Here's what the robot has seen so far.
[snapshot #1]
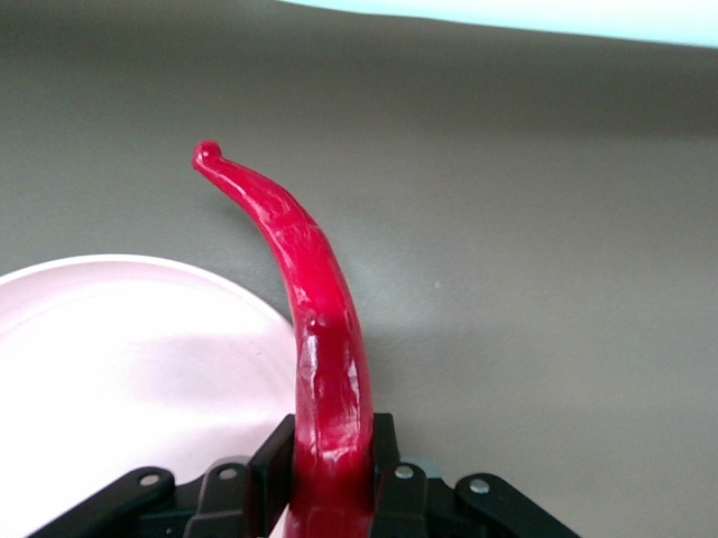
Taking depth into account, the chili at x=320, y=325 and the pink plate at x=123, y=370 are 10.9 cm apart.
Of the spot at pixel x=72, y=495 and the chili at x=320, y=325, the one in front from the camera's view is the chili at x=320, y=325.
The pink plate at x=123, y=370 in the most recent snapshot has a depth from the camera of 19.1 cm.
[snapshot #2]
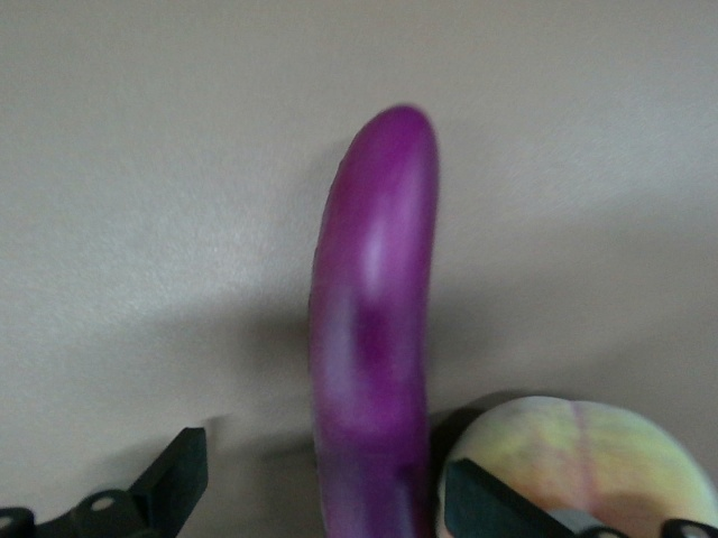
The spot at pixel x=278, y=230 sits 16.7 cm from the camera.
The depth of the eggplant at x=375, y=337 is 13.4 cm.
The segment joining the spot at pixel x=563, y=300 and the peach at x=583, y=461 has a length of 7.3 cm.
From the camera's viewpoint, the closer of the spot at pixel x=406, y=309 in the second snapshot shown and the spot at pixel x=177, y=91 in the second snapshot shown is the spot at pixel x=406, y=309 in the second snapshot shown.
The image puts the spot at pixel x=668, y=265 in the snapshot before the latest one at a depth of 24.1 cm.
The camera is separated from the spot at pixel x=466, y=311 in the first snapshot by 22.2 cm.
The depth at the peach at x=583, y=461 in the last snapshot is 13.7 cm.
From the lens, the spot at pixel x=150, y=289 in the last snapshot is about 15.8 cm away.
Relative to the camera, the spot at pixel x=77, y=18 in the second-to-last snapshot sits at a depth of 21.6 cm.
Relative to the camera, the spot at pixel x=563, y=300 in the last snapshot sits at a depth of 18.9 cm.
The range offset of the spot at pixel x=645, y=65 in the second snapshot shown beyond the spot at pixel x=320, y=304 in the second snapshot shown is 6.4 cm.
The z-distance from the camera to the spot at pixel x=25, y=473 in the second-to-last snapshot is 18.1 cm.
